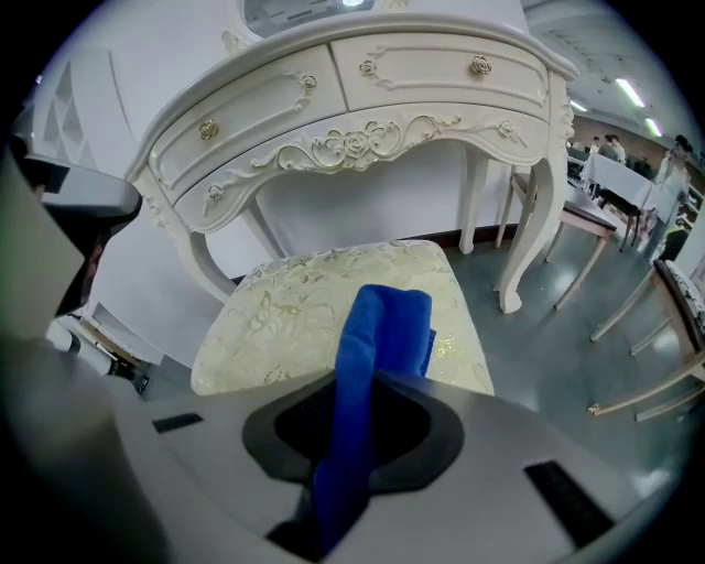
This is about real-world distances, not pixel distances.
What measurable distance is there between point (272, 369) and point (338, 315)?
0.080 meters

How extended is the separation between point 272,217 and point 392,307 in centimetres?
78.7

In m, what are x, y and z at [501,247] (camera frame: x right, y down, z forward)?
(0.812, -0.219, 0.739)

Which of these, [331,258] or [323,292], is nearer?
[323,292]

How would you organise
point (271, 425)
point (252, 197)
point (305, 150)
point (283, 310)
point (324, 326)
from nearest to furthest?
point (271, 425) → point (324, 326) → point (283, 310) → point (305, 150) → point (252, 197)

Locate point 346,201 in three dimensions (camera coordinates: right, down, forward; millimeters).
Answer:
(-40, -368, 669)

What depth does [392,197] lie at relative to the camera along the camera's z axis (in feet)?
2.172

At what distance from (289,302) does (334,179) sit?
0.611 m

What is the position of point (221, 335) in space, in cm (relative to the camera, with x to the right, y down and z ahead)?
(-17.4, 6.4, 17.8)

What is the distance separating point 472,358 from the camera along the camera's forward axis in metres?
0.107

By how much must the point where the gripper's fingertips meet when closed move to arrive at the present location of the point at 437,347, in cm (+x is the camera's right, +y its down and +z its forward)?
(7.0, -0.6, 1.0)

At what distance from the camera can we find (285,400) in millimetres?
63

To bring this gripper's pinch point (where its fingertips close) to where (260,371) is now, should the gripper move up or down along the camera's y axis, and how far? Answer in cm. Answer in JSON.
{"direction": "down", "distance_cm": 2.6}

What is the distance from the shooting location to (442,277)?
16.8 centimetres

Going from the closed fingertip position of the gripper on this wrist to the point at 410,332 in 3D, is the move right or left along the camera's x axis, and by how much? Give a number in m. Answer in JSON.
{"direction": "right", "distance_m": 0.046}

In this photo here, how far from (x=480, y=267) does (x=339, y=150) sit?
31.77 inches

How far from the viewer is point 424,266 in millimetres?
180

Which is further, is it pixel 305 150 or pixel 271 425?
pixel 305 150

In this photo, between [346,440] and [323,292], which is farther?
[323,292]

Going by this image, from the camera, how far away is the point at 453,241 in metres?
0.797

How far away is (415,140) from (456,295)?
23.4 cm

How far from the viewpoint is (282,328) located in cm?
16.2

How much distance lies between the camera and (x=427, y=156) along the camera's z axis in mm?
532

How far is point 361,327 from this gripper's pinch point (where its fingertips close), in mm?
28

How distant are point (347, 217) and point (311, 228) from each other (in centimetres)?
18.2

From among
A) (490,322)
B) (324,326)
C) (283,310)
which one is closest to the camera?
(324,326)

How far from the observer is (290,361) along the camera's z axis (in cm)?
13.5
